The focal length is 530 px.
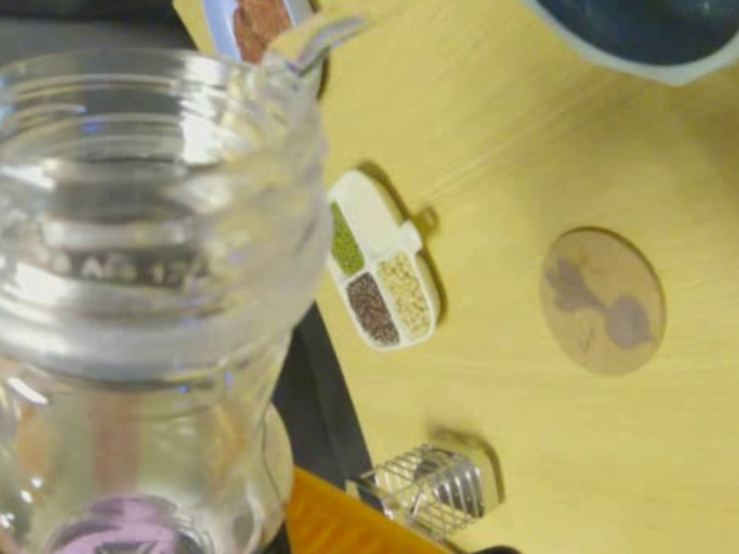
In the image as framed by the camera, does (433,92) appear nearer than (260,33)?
Yes

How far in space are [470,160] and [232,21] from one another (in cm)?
29.9

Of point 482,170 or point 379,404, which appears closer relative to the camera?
point 482,170

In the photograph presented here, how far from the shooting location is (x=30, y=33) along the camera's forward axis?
25.74 inches

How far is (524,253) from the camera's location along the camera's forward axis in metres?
0.313

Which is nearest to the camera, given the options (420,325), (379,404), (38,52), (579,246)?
(579,246)

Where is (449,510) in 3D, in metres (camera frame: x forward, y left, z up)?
(0.383, -0.081, -0.202)

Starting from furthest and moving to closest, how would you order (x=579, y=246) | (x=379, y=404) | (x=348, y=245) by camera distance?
1. (x=379, y=404)
2. (x=348, y=245)
3. (x=579, y=246)

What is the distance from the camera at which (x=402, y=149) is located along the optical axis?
14.87 inches

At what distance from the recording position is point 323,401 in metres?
0.808

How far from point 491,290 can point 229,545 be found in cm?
27.9

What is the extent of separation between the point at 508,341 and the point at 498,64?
18.9 centimetres

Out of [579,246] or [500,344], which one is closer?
[579,246]

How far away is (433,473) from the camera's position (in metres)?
0.374

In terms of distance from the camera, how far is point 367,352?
0.538 m

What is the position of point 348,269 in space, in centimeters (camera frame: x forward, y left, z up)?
(46.7, 1.8, 0.7)

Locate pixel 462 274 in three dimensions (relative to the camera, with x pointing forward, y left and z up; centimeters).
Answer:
(37.1, -6.6, 0.1)

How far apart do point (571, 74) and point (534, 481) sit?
0.289 m

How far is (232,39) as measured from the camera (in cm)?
46.8

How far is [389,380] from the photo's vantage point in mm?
517

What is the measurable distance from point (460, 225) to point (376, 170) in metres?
0.100

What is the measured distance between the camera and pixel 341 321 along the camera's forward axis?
569 millimetres

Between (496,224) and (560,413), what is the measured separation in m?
0.137
